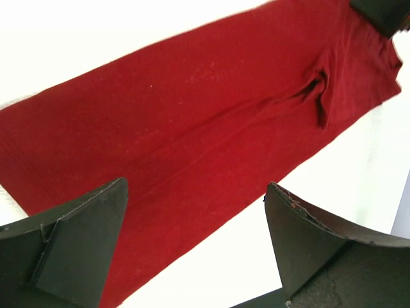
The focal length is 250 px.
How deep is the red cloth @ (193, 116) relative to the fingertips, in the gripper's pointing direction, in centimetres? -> 12.5 centimetres.
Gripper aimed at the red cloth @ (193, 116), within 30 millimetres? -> No.
